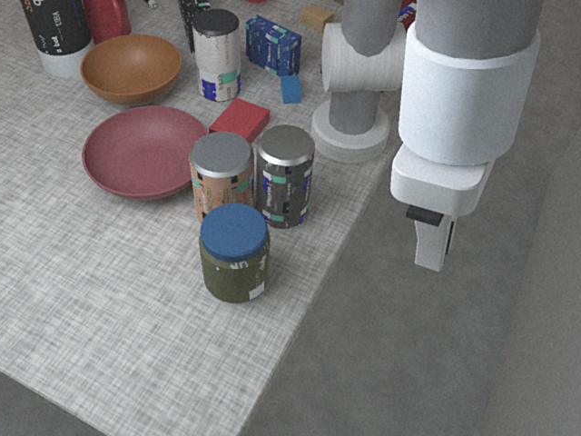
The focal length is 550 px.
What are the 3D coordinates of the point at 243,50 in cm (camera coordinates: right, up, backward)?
(-7.9, 28.3, -93.4)

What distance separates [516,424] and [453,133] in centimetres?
86.9

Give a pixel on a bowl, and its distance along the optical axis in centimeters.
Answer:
(132,69), 87.9 centimeters

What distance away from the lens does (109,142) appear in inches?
29.74

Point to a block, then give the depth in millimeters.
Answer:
(316, 17), 961 millimeters

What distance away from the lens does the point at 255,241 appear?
22.30 inches

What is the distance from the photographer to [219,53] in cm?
77.6

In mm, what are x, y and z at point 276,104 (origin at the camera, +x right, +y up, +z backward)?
(-22, 173, -849)

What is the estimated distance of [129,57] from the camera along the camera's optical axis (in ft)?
2.881

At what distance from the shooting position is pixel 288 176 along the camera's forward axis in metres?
0.619

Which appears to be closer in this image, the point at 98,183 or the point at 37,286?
the point at 37,286

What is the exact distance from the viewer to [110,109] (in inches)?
32.56

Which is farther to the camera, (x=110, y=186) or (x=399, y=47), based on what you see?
(x=110, y=186)

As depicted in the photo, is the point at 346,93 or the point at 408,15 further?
the point at 408,15

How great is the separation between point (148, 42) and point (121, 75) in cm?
6.9

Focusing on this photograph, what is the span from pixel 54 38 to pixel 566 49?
2062 mm

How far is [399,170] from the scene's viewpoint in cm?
34.9

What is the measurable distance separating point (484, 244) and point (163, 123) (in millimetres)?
1133

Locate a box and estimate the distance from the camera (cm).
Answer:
(272, 46), 85.9 cm

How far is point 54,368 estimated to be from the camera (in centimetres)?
56.9
